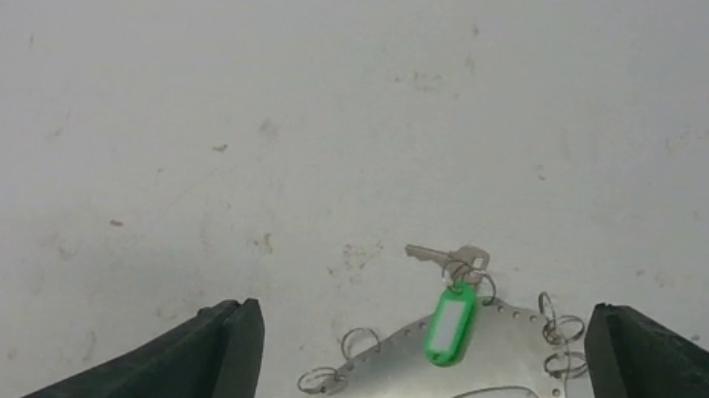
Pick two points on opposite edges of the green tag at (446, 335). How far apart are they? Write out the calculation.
Actual size ≈ 4.9 cm
Endpoints: (438, 366), (460, 283)
Apparent size = √((460 − 438)² + (366 − 283)²) = 86 px
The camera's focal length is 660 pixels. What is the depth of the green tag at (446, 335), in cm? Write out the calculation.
Distance from the camera = focal length × actual size ÷ apparent size = 660 × 4.9 ÷ 86 = 37.6 cm
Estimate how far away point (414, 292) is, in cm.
39.7
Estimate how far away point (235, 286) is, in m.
0.429
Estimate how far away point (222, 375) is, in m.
0.124
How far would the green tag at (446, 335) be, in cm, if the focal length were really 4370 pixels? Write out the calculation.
Distance from the camera = focal length × actual size ÷ apparent size = 4370 × 4.9 ÷ 86 = 249.0 cm
